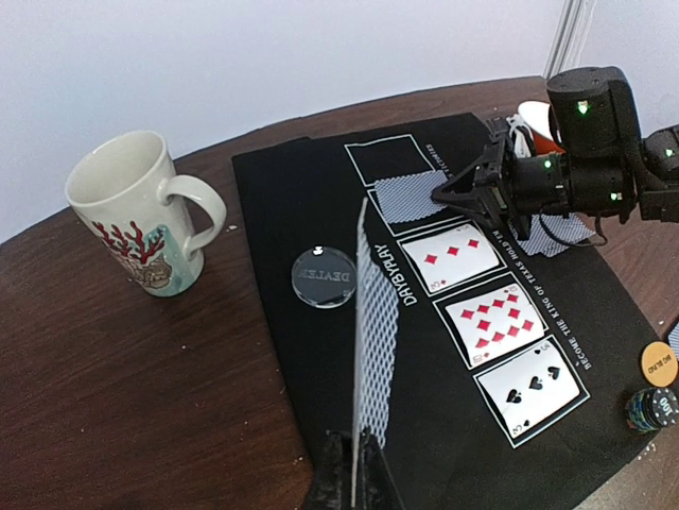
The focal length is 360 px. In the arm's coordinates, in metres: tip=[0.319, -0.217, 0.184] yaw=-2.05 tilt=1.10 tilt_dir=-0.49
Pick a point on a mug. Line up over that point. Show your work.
Mug: pixel (146, 233)
Spot straight below the gripper: (350, 483)
Error right in the image ≈ -0.159 m
Error up in the image ≈ 0.154 m
Image right, in the arm's axes = (cos(yaw), sin(yaw)) = (cos(-2.05), sin(-2.05)) = (-0.461, -0.887)
Image up, in the arm's axes = (-sin(yaw), cos(yaw)) = (0.887, -0.461)
Move = error right × image right + error up × image up = -0.159 × (-0.461, -0.887) + 0.154 × (0.887, -0.461) = (0.210, 0.070) m
Target = tip + move = (0.319, -0.217) + (0.210, 0.070) = (0.529, -0.147) m
Distance to move = √(0.210² + 0.070²) = 0.221 m
Lined up before the move (within 0.02 m)? 0.221 ≥ 0.02, so no
